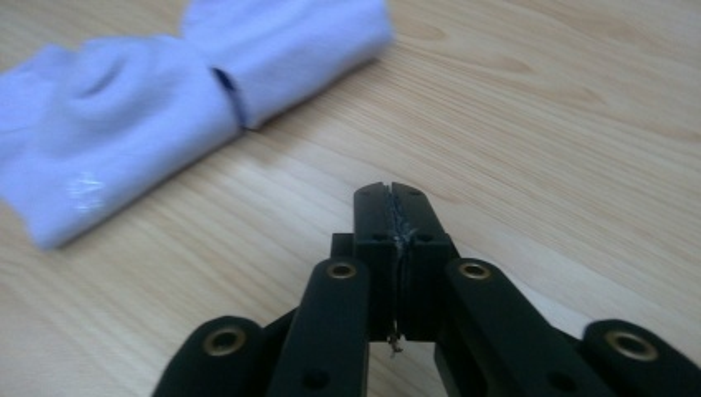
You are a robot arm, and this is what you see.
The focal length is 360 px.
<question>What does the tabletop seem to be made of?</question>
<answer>It seems to be made of light wood or a wood-look laminate.</answer>
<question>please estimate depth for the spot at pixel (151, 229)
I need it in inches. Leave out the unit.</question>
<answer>5.6</answer>
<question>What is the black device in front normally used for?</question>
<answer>Gripping and picking up objects</answer>
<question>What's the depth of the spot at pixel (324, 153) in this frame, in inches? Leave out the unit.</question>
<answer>6.3</answer>
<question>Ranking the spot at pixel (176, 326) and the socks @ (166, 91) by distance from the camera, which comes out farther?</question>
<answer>socks @ (166, 91)</answer>
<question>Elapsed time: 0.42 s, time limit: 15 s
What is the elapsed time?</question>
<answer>The elapsed time is 0.42 s.</answer>
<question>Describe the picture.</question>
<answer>A closed black gripper points over a pale wood-grain surface, with a folded lavender fabric item, possibly socks, at the upper left.</answer>
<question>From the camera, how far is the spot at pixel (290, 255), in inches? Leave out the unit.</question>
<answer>5.4</answer>
